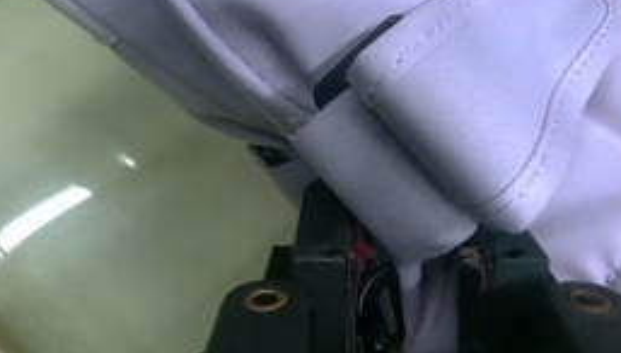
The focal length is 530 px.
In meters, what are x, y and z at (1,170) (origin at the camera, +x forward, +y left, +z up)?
(0.221, 0.125, 0.002)

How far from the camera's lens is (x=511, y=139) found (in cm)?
7.5

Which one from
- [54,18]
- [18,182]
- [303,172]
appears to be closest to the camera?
[303,172]

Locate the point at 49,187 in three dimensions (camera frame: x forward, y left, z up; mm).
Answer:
(222, 106, -5)

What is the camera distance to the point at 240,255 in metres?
0.225

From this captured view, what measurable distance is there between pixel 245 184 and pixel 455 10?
0.164 metres

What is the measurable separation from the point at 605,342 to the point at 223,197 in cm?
18.6

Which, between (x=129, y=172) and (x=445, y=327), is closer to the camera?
(x=445, y=327)

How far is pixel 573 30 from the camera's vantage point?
0.086 meters

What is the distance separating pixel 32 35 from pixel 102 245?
9.8 centimetres

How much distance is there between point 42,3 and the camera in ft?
0.796

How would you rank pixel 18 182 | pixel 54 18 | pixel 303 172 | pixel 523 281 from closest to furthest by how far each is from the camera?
pixel 523 281 < pixel 303 172 < pixel 18 182 < pixel 54 18

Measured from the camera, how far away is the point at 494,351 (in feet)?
0.250

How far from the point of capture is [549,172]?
0.075 metres

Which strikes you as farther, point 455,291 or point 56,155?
point 56,155

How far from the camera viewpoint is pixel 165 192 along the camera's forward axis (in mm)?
227

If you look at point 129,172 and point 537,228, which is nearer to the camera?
point 537,228

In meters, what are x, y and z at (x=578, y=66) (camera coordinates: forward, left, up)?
(0.083, -0.043, 0.018)

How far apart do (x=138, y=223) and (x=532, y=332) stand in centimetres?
18.1

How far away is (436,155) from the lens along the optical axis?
0.250ft

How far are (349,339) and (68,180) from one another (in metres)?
0.180

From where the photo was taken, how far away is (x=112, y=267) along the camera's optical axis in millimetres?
216
